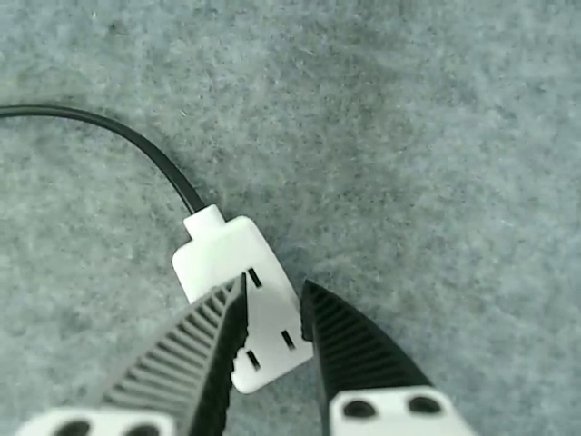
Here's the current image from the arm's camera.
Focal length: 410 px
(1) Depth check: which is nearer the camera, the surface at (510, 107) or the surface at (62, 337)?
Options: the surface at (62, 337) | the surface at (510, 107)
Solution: the surface at (62, 337)
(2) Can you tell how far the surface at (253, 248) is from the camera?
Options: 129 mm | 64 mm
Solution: 129 mm
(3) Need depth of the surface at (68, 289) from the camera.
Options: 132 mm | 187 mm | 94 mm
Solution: 132 mm
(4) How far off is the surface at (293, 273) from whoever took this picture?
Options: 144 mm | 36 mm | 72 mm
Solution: 144 mm
